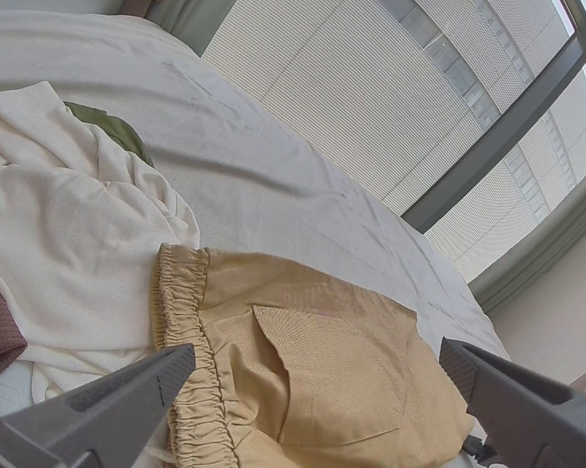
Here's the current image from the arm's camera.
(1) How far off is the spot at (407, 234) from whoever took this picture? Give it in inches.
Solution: Its depth is about 41.2 in.
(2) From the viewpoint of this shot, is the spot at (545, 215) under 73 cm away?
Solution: no
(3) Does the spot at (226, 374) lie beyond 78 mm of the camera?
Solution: yes
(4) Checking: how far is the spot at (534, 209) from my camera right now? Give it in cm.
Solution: It's roughly 130.8 cm from the lens.
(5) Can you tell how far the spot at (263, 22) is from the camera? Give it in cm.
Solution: Somewhere near 87.9 cm.
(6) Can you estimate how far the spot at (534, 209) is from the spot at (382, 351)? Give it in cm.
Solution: Looks like 182.5 cm.
